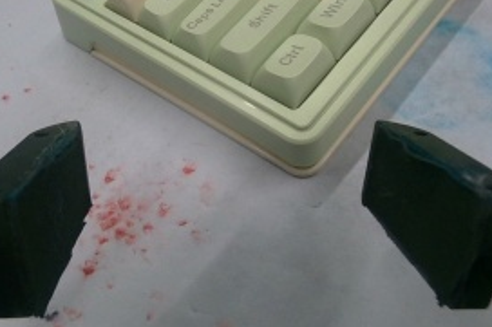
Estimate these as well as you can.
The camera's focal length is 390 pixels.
How much is the width of the Ctrl key seen at (295, 67)?
2.2 cm.
How distant is the Ctrl key seen at (295, 67) from the keyboard seen at (268, 38)?
1.6 cm.
Depth estimate for the keyboard, please.
12.9 cm.
How far does the Ctrl key seen at (295, 67) lie from the point of view of this shot?
12.0 cm.
